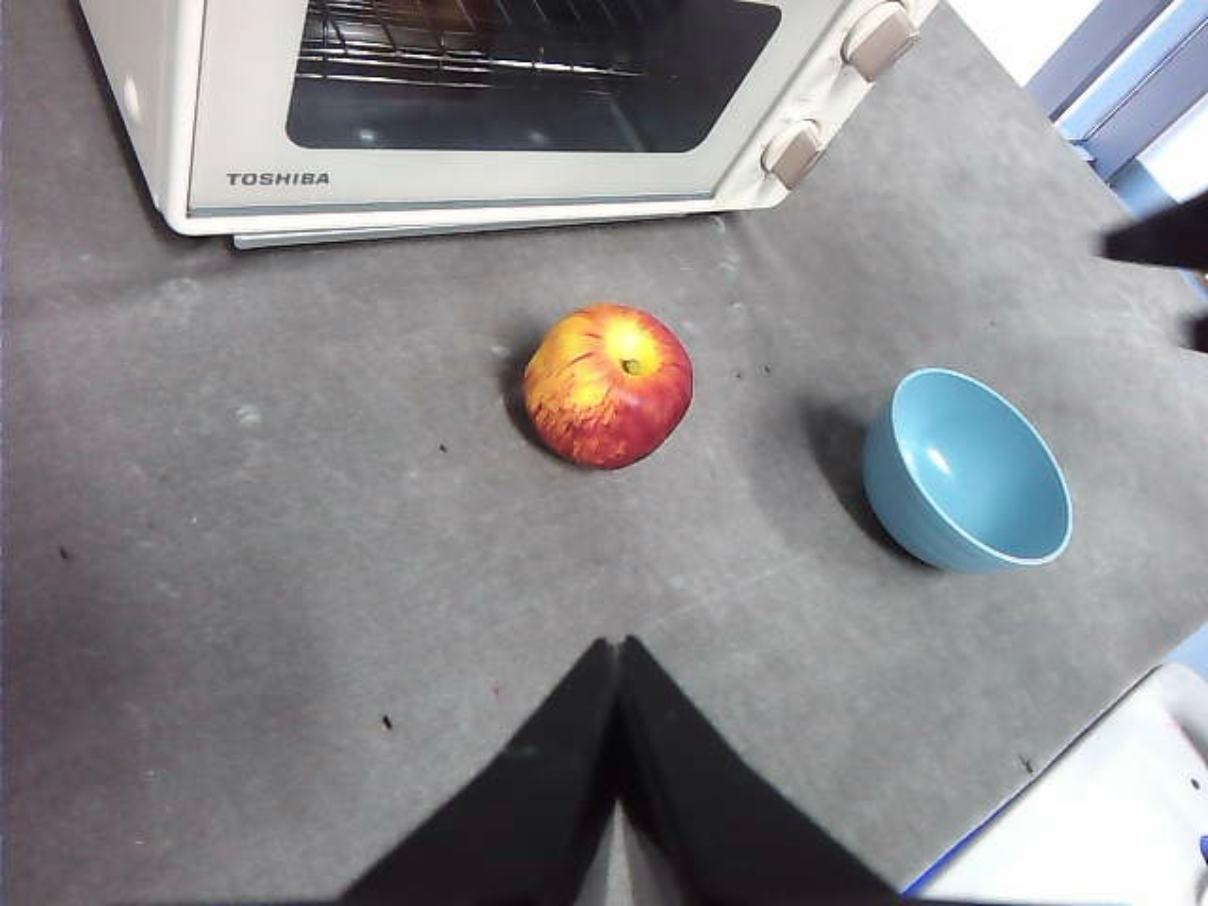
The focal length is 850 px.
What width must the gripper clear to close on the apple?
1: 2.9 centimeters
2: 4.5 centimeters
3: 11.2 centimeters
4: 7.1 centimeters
4
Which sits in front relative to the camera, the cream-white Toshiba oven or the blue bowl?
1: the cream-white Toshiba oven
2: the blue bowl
1
